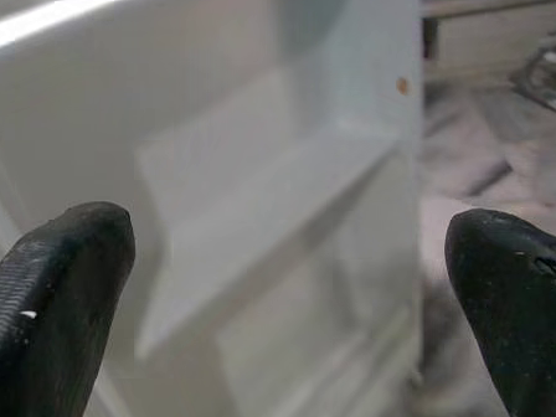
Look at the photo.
Question: The door shelves located at column 230, row 214 — depth? In millimetres, please.
Answer: Around 453 millimeters

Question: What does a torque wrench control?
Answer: How tightly a bolt is turned

Question: I'd like the distance from the camera to point column 190, row 307. In millimetres, please.
Answer: Around 413 millimeters

Question: Point column 322, row 53 — depth? In millimetres, please.
Answer: Around 484 millimeters

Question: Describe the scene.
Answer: A pale, whitish unit with a slanted-looking ledge fills the left and middle of the view. Two dark gripper fingers reach in from the lower left and right edges. On the right, past the unit's edge, is a blurry, pale pinkish-grey background.

Question: If I'm looking through this camera, how far away is point column 238, row 91? In millimetres, please.
Answer: Around 427 millimeters

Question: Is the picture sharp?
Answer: No, most of it looks soft and blurry.

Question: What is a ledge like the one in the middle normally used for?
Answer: Holding or storing items

